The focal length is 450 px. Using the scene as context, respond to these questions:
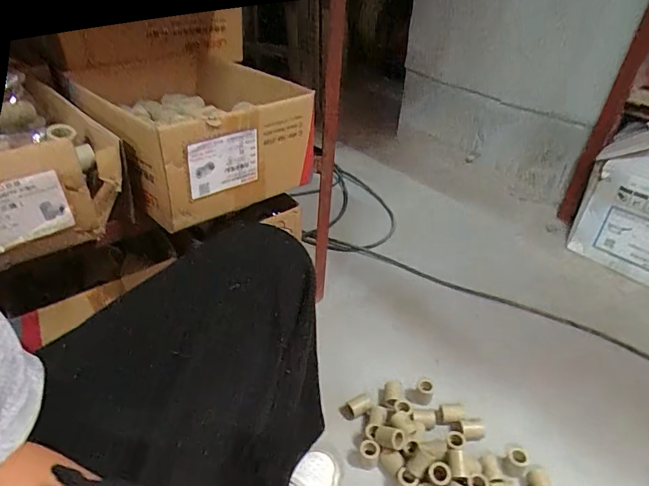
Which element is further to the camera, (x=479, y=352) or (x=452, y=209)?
(x=452, y=209)

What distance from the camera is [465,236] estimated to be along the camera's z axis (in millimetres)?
1277

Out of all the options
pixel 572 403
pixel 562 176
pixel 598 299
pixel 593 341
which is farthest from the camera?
pixel 562 176

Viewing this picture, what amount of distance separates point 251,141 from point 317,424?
0.351 m

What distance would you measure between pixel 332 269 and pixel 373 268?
0.313 feet

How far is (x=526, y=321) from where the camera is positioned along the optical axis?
2.918ft

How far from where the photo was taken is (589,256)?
3.453 ft

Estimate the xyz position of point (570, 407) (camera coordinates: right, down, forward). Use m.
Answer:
(0.416, 0.278, 0.760)

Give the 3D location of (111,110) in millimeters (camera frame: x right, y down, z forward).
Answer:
(-222, -138, 467)

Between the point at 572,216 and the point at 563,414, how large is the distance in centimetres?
56.9

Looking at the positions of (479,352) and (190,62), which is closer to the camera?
(190,62)

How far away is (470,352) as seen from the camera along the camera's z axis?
0.836 meters

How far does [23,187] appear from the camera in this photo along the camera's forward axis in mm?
391

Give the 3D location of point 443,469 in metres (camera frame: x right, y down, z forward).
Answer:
(0.158, 0.302, 0.597)

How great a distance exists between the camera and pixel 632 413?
2.492 feet

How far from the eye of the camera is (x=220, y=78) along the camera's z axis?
645mm

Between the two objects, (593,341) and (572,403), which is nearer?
(572,403)

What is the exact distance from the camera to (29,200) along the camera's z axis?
0.400 m

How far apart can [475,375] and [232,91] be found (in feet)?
2.058

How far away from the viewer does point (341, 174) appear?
1257 mm

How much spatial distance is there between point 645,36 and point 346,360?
847mm

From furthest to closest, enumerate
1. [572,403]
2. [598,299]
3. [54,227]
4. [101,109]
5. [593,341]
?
[598,299] → [593,341] → [572,403] → [101,109] → [54,227]

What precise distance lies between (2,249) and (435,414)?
631mm
